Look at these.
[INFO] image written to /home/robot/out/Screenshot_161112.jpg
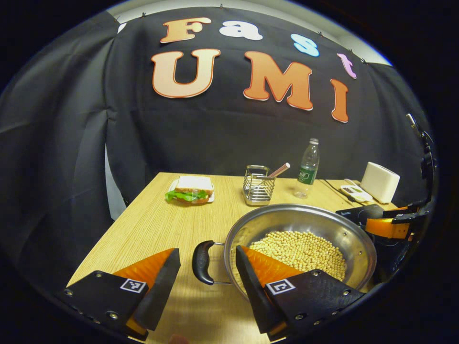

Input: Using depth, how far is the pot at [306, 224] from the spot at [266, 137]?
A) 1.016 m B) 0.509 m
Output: B
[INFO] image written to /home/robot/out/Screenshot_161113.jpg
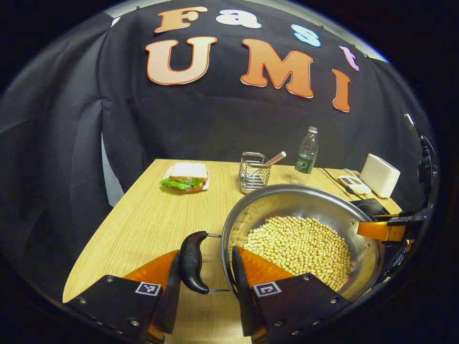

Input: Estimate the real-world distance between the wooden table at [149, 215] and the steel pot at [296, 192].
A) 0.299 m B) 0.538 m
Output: A
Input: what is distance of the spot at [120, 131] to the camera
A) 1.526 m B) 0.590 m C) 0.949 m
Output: B
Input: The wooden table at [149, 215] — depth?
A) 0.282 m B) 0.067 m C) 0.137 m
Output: A
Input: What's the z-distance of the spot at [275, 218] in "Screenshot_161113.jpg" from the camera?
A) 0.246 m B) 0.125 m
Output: A
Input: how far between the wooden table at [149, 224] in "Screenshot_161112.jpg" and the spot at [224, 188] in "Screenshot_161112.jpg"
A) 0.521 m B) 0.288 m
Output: B
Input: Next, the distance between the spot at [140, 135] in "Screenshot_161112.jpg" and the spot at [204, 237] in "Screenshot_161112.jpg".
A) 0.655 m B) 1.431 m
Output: A
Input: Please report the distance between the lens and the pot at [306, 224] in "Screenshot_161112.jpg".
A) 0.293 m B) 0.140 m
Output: A
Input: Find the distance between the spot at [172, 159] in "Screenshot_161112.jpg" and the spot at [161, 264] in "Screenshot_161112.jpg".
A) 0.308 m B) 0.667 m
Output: B
